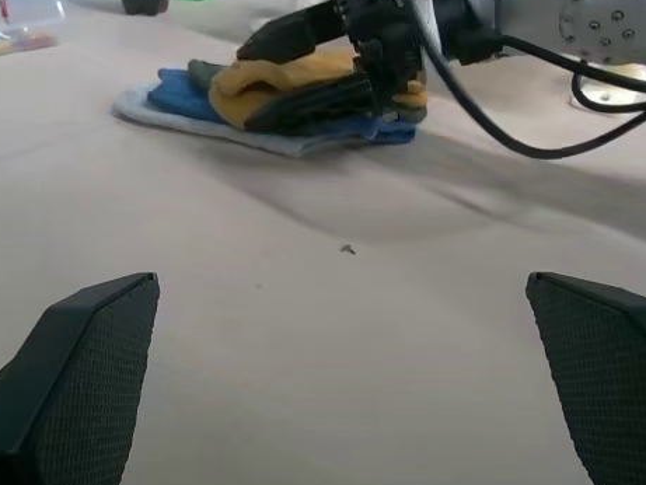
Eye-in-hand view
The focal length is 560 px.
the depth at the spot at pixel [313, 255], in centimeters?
26.8
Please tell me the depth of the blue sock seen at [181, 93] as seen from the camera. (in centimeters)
40.1
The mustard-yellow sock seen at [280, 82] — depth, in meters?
0.352
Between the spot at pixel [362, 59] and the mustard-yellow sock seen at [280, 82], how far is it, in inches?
2.4
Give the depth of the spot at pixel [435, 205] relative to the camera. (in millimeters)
318
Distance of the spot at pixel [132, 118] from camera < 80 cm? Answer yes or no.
yes
